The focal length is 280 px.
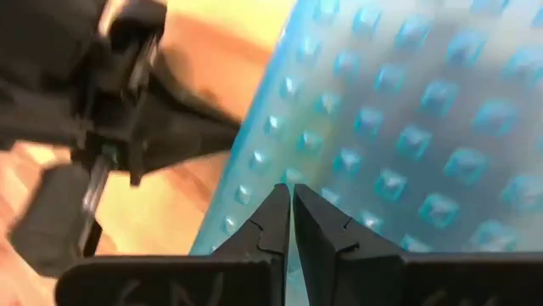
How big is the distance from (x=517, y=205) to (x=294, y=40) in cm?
13.1

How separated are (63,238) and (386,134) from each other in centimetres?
16.0

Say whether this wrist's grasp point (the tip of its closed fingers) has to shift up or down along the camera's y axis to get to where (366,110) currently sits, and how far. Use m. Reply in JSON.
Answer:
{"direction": "up", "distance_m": 0.041}

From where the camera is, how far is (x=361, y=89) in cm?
14.4

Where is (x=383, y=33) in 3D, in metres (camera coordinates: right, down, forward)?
(0.057, -0.060, 0.138)

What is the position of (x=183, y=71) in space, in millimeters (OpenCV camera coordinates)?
(-70, -66, 224)

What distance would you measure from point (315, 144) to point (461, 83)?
73 millimetres

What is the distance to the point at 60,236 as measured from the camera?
0.403 ft

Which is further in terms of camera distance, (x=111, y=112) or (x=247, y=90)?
(x=247, y=90)

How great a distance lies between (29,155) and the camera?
34.7 cm

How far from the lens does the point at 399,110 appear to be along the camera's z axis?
13.6 centimetres

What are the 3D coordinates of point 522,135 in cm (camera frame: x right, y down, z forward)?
(10.5, -0.8, 11.4)

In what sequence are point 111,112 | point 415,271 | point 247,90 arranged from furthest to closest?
1. point 247,90
2. point 111,112
3. point 415,271

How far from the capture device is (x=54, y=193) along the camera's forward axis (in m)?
0.128

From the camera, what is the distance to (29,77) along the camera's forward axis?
125mm

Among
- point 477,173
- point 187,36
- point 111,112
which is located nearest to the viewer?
point 477,173

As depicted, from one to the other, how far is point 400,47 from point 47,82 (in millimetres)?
171

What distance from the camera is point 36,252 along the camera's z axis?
0.120 meters

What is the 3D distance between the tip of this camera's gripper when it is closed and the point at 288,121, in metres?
0.062

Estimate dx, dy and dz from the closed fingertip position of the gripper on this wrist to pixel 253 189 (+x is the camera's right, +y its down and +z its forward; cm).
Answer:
(-2.1, 0.3, 5.7)

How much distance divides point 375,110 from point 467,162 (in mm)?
47

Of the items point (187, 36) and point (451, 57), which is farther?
point (187, 36)

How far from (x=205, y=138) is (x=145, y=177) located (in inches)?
3.93

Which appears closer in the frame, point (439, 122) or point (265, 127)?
point (439, 122)

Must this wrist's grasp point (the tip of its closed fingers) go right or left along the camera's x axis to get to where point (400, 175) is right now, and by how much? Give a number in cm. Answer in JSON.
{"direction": "right", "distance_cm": 5.3}

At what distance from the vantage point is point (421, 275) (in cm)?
3.5

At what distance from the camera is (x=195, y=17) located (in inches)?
8.57
